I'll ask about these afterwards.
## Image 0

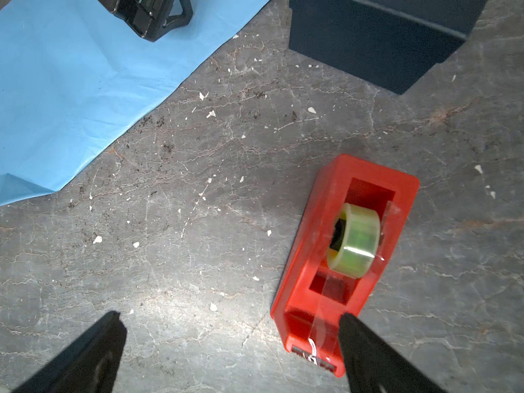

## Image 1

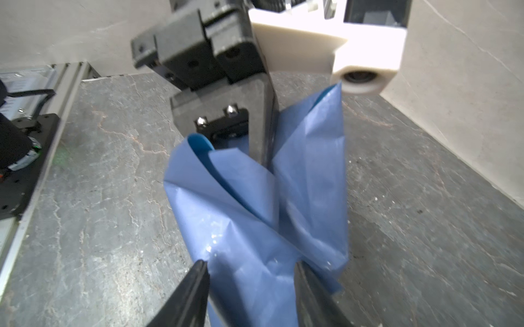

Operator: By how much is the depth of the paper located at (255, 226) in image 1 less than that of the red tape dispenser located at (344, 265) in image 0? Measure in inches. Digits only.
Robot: 2.5
